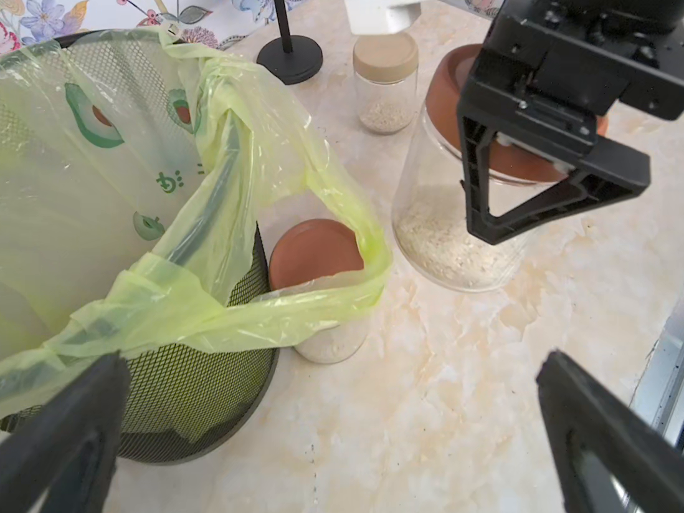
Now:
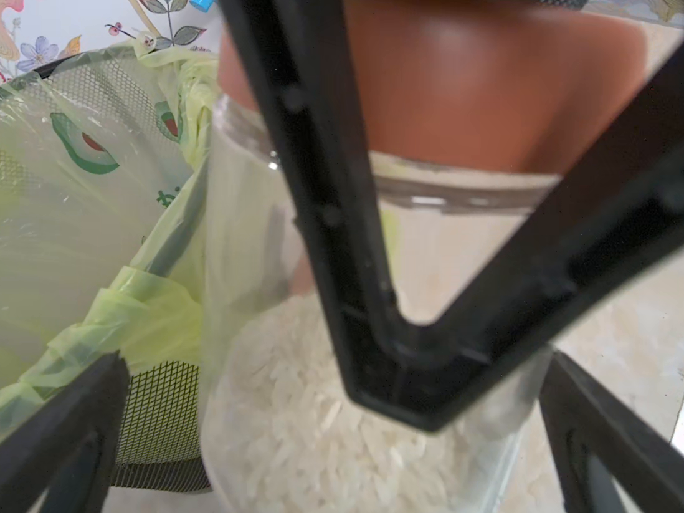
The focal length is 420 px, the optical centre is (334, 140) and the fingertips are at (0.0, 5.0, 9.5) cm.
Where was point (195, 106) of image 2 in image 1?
[219, 105]
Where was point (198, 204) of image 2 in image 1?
[218, 202]
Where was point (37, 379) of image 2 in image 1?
[61, 347]
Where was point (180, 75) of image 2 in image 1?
[204, 70]
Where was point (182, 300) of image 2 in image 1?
[194, 289]
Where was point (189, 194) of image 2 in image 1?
[211, 192]
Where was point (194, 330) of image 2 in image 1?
[200, 318]
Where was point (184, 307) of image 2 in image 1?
[195, 296]
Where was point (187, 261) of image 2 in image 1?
[202, 254]
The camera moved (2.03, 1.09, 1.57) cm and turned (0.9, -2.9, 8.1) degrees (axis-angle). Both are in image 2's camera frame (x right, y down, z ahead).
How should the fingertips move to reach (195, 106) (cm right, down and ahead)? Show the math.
Same point in image 1: (219, 105)
Lens distortion: small
Without the rotation = (219, 105) rotated by (-0.9, 2.9, -8.1) degrees = (238, 127)
Shift in x = 238 - 195 = 43 px
Pixels from centre = 238 - 334 = -96 px
Depth = (focal length * move right - pixels from centre * move ahead) / shift = (420 * 2.03 - (-96) * 1.57) / 43 = (852.6 - (-150.72)) / 43 = 1003.32 / 43 = 23.3 cm
Right of the camera = (x - centre x) * depth / focal length = (195 - 334) * 23.3 / 420 = -7.7 cm
Down from the camera = (y - centre y) * depth / focal length = (106 - 140) * 23.3 / 420 = -1.9 cm
Offset = (right, down, depth) - fingertips = (-7.7, -1.9, 23.3) - (0.0, 5.0, 9.5) = (-7.7, -6.9, 13.8) cm
If I closed now, would that point be between the fingertips? no
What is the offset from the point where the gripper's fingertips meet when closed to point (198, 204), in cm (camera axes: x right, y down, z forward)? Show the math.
Same point in image 1: (218, 202)
Lens distortion: small
Without the rotation = (218, 202) rotated by (-0.9, 2.9, -8.1) degrees = (250, 222)
Shift in x = 250 - 198 = 52 px
Pixels from centre = 250 - 334 = -84 px
Depth = (focal length * move right - pixels from centre * move ahead) / shift = (420 * 2.03 - (-84) * 1.57) / 52 = (852.6 - (-131.88)) / 52 = 984.48 / 52 = 18.9 cm
Right of the camera ≈ -6.1 cm
Down from the camera ≈ 2.7 cm
Offset = (right, down, depth) - fingertips = (-6.1, 2.7, 18.9) - (0.0, 5.0, 9.5) = (-6.1, -2.3, 9.4) cm
If I closed now, would that point be between the fingertips? no
